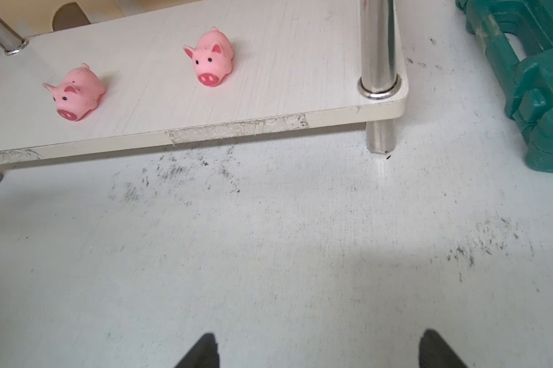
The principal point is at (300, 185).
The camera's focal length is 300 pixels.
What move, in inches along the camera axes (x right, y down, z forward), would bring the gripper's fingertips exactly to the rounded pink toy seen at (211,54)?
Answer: [-3.4, -5.9, 6.3]
